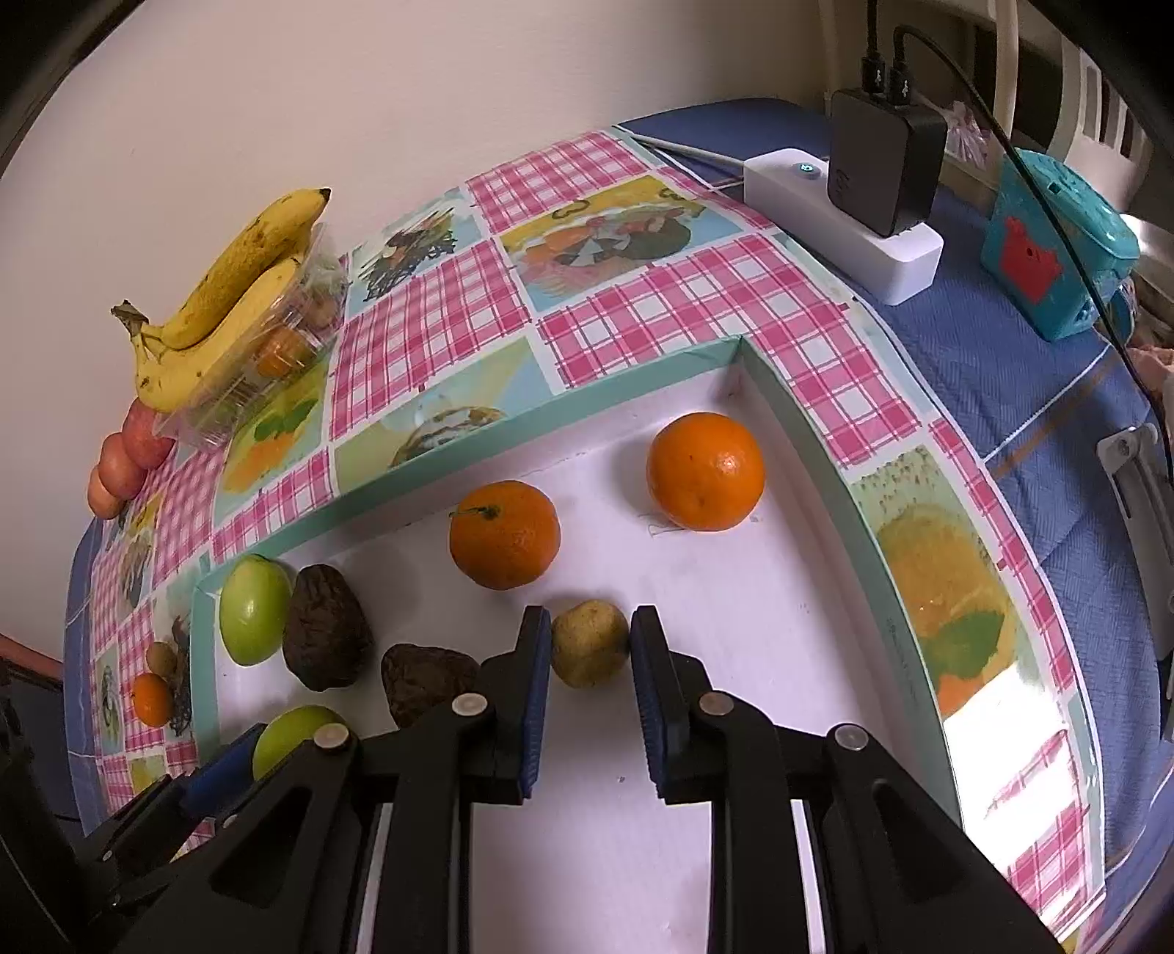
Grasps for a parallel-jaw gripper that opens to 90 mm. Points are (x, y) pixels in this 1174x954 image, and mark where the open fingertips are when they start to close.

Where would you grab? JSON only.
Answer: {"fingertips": [[465, 611], [569, 478]]}

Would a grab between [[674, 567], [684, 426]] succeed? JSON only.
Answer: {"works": true}

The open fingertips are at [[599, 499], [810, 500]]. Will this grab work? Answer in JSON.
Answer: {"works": false, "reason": "blocked"}

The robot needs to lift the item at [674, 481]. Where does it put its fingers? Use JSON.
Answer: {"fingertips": [[631, 475], [759, 546]]}

